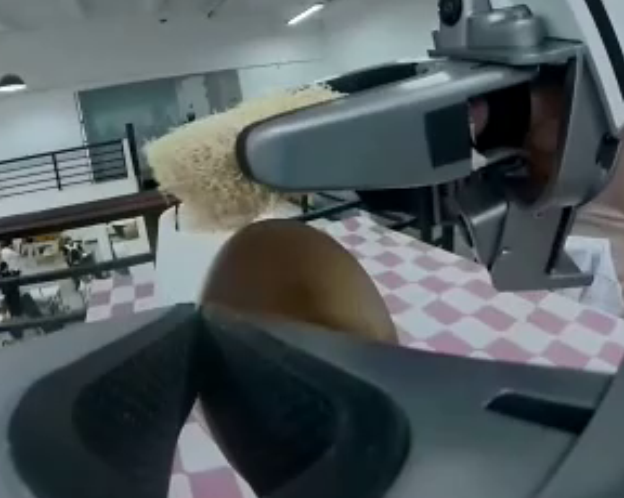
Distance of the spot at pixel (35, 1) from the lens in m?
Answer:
2.79 m
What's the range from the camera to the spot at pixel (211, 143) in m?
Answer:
0.12 m
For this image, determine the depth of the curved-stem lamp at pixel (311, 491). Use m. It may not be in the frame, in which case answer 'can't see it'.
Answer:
can't see it
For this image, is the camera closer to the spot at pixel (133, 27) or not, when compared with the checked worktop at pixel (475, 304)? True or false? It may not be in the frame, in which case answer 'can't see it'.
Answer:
False
